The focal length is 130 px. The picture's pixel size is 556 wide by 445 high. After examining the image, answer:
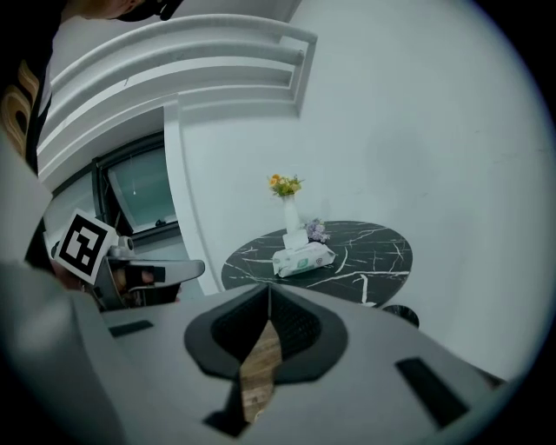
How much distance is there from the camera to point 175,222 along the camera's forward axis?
1.068m

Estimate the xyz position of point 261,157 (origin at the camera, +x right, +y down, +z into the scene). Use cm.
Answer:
(-8.3, -47.3, 89.7)

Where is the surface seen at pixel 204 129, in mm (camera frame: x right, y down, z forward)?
(-471, -649, 737)

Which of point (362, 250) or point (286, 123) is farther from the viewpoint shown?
point (286, 123)

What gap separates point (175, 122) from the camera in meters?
0.631

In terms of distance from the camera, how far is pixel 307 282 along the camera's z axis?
1.089 feet

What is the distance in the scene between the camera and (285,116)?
92.4 cm

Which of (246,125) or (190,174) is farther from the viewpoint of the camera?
(246,125)

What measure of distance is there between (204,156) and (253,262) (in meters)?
0.745

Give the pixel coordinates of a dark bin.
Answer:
(402, 313)

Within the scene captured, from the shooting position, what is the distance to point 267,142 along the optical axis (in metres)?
0.899

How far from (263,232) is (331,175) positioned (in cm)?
64.1

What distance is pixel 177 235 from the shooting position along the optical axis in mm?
1039

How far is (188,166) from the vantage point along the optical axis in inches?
29.00

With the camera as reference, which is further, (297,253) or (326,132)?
(326,132)

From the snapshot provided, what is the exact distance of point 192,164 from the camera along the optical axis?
0.744 metres

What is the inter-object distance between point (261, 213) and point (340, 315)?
89.2 cm

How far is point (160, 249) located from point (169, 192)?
0.549 m
